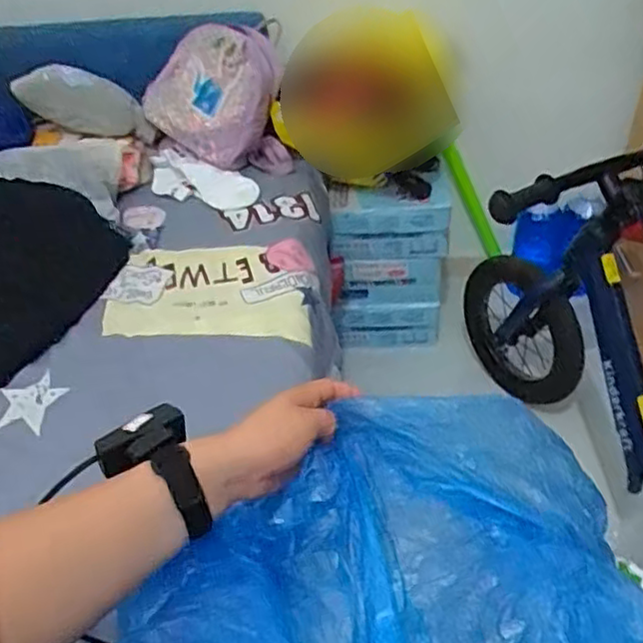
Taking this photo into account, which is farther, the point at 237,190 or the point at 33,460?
the point at 237,190

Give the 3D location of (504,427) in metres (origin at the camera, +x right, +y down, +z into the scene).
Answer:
(0.155, 0.090, 0.556)

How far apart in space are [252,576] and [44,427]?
36.8 cm

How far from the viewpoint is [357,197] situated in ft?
4.006

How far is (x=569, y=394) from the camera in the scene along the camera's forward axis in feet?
3.915

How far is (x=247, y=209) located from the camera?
1029 millimetres

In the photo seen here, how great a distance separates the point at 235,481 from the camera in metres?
0.506

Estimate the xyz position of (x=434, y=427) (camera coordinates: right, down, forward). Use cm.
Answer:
(9.6, 9.0, 55.4)

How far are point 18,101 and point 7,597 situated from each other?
0.849 meters

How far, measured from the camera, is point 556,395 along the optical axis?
120.6cm

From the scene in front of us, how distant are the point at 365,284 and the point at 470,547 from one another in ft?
2.634

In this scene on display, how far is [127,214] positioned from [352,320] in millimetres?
493

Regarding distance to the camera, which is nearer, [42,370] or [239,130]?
[42,370]

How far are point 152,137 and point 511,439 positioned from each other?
30.55 inches

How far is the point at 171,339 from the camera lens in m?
0.824

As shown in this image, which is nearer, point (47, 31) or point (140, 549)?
point (140, 549)

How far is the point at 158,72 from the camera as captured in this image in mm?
1098

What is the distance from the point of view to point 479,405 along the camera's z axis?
56.3cm

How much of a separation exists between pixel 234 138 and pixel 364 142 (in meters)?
0.231

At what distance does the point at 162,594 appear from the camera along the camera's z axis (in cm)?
47.2

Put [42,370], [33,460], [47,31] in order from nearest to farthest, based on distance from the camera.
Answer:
[33,460] < [42,370] < [47,31]

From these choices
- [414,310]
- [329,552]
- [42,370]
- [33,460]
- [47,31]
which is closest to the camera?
[329,552]

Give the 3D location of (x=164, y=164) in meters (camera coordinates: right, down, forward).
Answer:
(-0.252, -0.252, 1.053)
